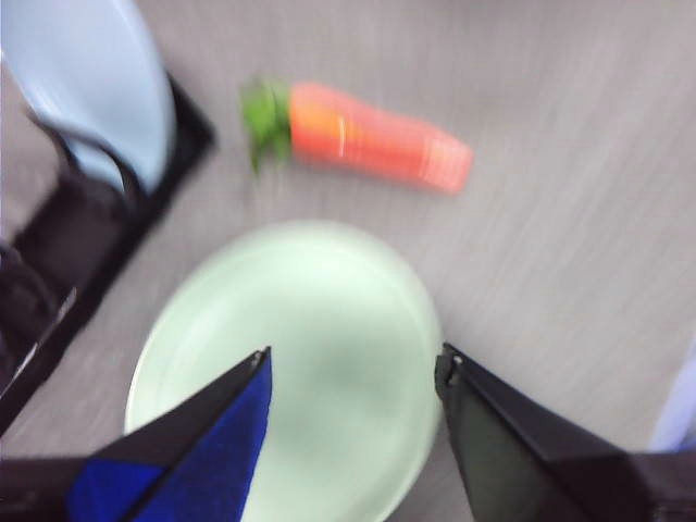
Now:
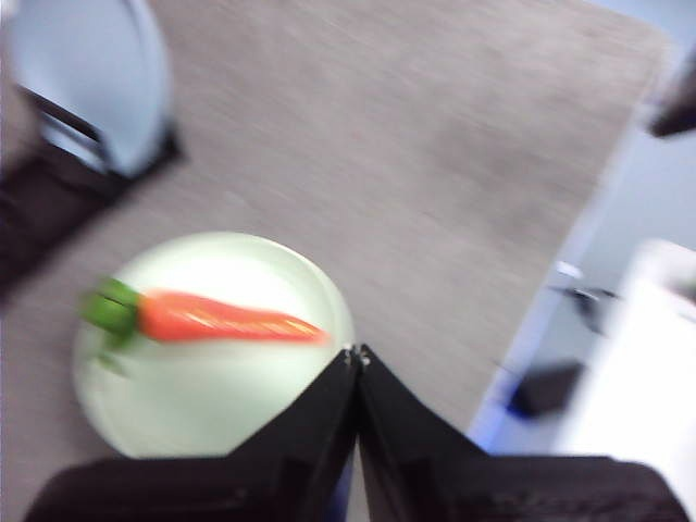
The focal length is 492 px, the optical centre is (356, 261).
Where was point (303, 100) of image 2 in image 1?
[340, 28]
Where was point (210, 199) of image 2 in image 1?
[252, 190]
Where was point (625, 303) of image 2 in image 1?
out of view
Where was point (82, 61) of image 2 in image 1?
[70, 63]
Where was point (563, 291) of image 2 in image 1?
out of view
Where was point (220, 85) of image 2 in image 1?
[240, 40]
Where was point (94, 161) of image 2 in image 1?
[116, 178]
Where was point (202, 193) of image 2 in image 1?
[242, 183]
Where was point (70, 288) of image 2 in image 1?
[125, 332]
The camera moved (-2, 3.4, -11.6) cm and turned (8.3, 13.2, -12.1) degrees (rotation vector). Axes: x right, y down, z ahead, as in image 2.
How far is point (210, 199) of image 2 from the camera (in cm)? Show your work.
In image 1: (252, 190)
Lens distortion: small
Without the rotation = (252, 190) rotated by (-8.3, -13.2, 12.1) degrees = (140, 225)
Shift in x = 140 - 210 = -70 px
Pixels from centre = 140 - 356 = -216 px
Depth = (focal length * move right - pixels from centre * move ahead) / shift = (492 * (-2) - (-216) * (-11.6)) / (-70) = (-984 - 2505.6) / (-70) = -3489.6 / (-70) = 49.9 cm
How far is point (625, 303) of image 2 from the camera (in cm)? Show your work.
In image 1: out of view, so can't triangulate
Depth by eye: about 43.0 cm
